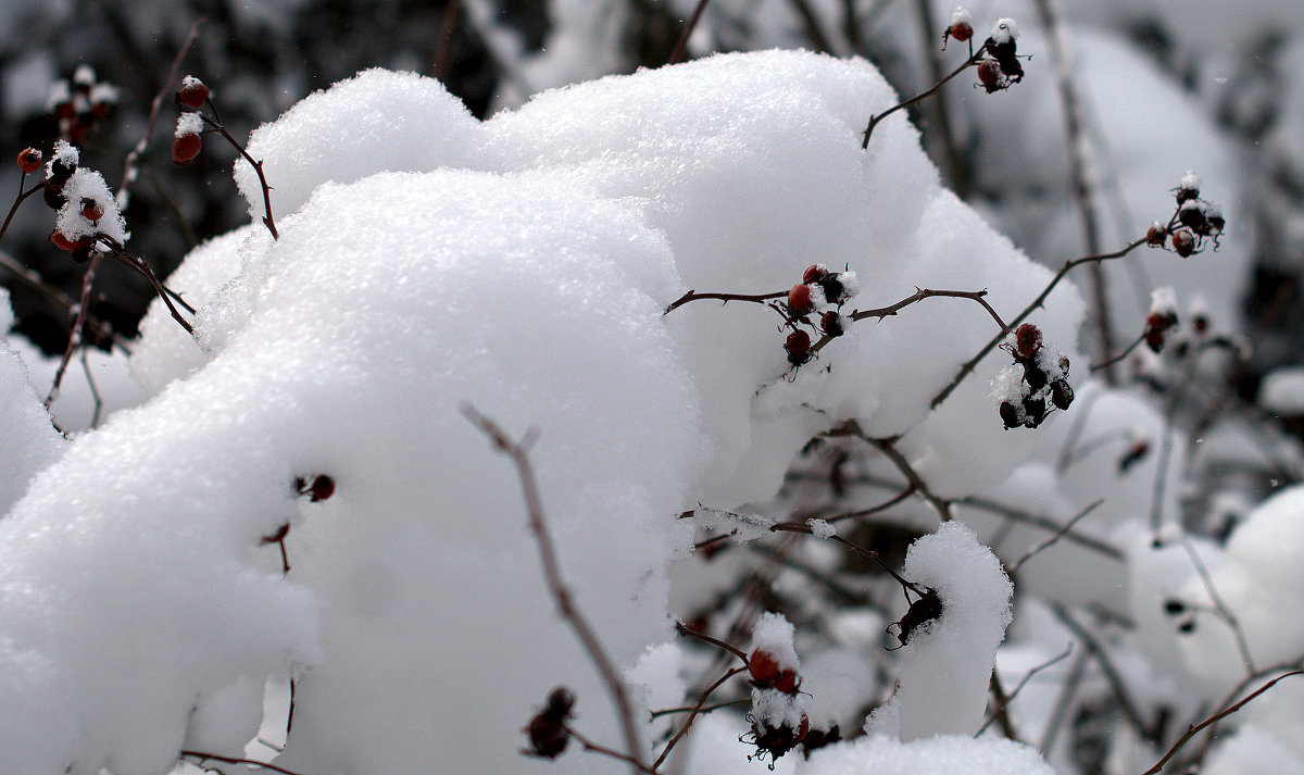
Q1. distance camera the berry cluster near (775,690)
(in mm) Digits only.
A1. 310

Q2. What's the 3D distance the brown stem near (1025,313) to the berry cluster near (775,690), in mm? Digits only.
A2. 180

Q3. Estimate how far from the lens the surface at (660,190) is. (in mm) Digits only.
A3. 354

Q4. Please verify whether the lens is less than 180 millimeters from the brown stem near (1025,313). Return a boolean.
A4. False

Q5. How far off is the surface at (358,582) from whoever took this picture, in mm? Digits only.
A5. 281

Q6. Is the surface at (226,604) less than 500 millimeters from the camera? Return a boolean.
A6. True

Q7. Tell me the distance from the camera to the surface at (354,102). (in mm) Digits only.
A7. 368

